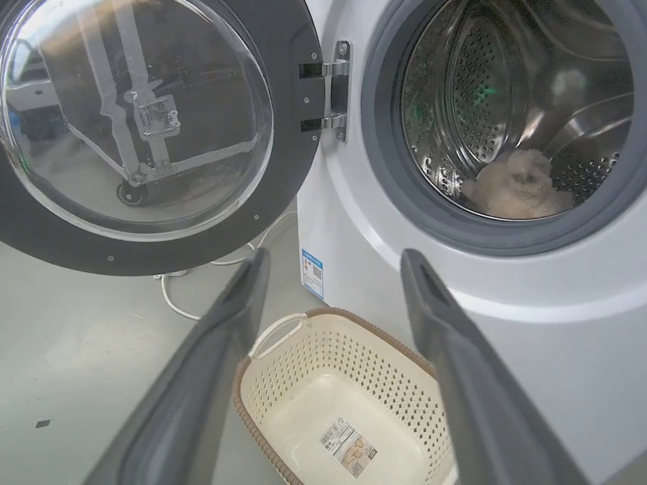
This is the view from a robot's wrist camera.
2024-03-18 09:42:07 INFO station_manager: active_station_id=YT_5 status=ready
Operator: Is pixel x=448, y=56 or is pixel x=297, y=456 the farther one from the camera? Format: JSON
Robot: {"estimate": "pixel x=448, y=56"}
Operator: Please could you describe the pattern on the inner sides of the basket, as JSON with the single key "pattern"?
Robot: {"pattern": "rows of small holes"}
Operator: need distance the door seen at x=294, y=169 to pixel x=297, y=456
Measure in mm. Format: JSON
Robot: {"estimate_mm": 452}
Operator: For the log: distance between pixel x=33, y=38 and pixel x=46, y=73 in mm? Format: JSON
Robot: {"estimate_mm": 31}
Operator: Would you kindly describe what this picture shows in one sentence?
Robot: An open, empty gripper is in front of a white front-loading washing machine with its door open, a pale fluffy item inside the drum, and an empty cream basket on the floor below.
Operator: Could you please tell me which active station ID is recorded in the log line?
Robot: The active station ID is YT_5.
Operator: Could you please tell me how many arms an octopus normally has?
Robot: An octopus normally has eight arms.
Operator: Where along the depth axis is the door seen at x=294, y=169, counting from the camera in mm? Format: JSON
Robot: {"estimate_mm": 505}
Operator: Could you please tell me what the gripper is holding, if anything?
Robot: Nothing; it is empty.
